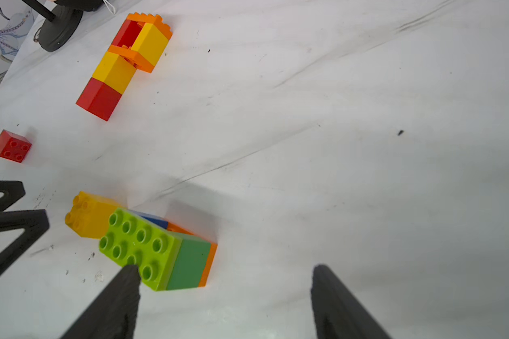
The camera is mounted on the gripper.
Input: Hey, can you tell me whether the yellow brick at (116, 71) is closer to the camera or farther from it than the green brick at (134, 243)?
Output: Farther.
Input: Would the yellow brick at (116, 71) need to be nudged right or left to be horizontally centred in the image?
Output: Right.
Input: State whether the green brick at (134, 243) appears to the right or left of the fingertips in the image.
Output: Left.
